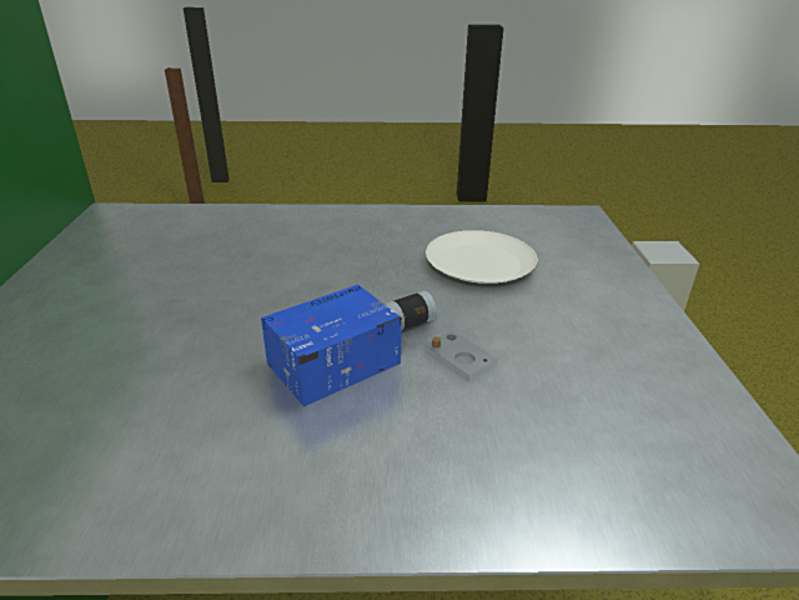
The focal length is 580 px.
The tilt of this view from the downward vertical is 58 deg.
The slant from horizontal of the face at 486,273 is 0 deg.
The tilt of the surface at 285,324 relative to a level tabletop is 0 deg.
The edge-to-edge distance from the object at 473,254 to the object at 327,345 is 21 centimetres.
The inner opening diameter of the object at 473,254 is 21 centimetres.
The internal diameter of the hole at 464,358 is 3 centimetres.
